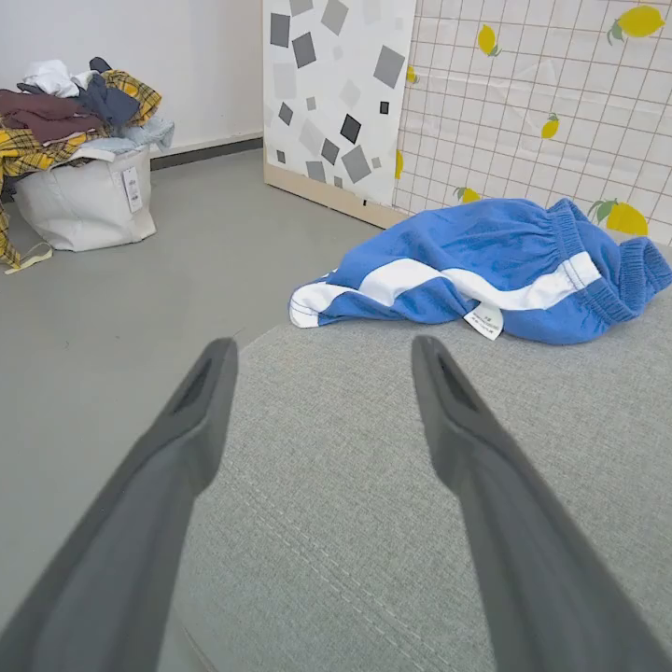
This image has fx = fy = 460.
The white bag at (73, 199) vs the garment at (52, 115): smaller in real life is the garment.
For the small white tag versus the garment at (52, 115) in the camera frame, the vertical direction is down.
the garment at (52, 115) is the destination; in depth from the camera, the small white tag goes farther
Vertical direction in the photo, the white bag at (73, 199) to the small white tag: down.
